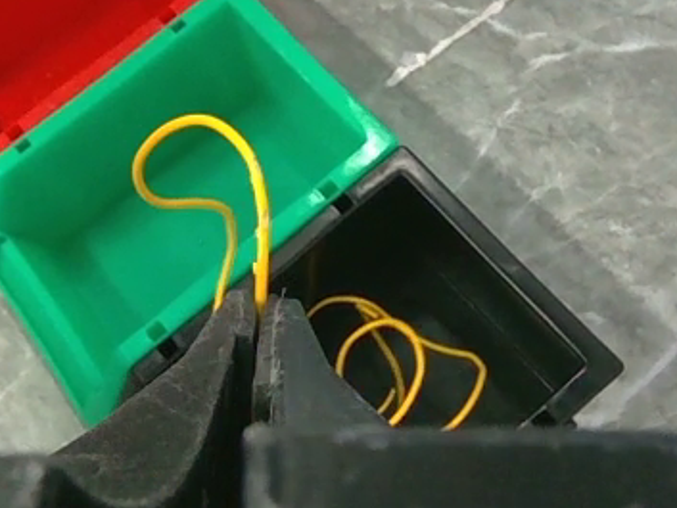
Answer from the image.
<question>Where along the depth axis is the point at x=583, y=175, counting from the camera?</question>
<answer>The distance from the camera to the point at x=583, y=175 is 40.6 cm.</answer>
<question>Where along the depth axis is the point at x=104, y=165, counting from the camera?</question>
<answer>The distance from the camera to the point at x=104, y=165 is 40.4 cm.</answer>
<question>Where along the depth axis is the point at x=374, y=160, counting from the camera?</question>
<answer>The distance from the camera to the point at x=374, y=160 is 33.7 cm.</answer>
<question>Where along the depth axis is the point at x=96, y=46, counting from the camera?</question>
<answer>The distance from the camera to the point at x=96, y=46 is 47.4 cm.</answer>
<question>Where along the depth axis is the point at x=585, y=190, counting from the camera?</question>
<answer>The distance from the camera to the point at x=585, y=190 is 40.3 cm.</answer>
